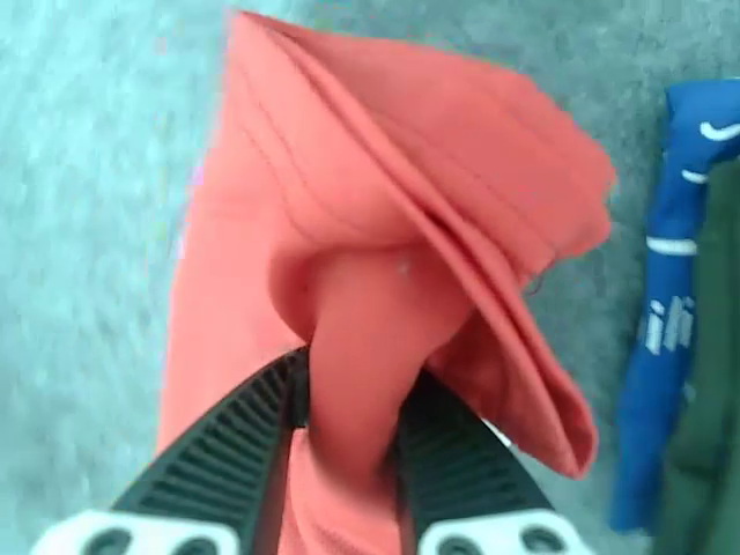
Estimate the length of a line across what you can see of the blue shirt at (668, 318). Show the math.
True size ≈ 15.8 cm
Opposite edges: (633, 528), (710, 79)
Size in pixels = √((710 − 633)² + (528 − 79)²) = 456 px
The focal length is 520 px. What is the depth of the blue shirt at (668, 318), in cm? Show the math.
Depth = focal length × true size ÷ size in pixels = 520 × 15.8 ÷ 456 = 18.0 cm
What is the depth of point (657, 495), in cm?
18.9
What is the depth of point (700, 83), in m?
0.154
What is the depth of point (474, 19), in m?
0.171
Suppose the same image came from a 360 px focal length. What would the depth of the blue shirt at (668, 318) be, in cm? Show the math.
Depth = focal length × true size ÷ size in pixels = 360 × 15.8 ÷ 456 = 12.5 cm
